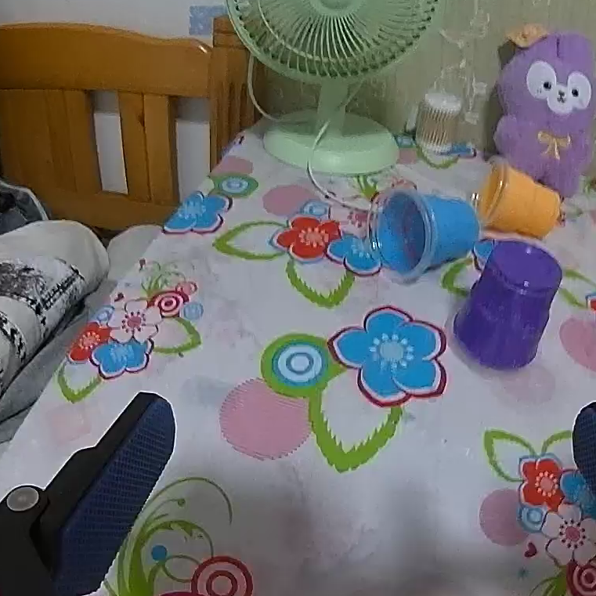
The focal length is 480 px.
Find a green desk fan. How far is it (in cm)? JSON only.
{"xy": [335, 19], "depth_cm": 41.7}
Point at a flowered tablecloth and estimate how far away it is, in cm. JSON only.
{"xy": [335, 504], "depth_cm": 24.2}
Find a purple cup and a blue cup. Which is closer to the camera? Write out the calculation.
Purple cup: at (509, 305), depth ~ 31.1 cm
Blue cup: at (423, 234), depth ~ 40.1 cm
Compare the depths: 31.1 < 40.1
Closer: purple cup
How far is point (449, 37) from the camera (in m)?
0.613
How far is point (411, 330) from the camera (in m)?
0.366
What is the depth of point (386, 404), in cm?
30.6
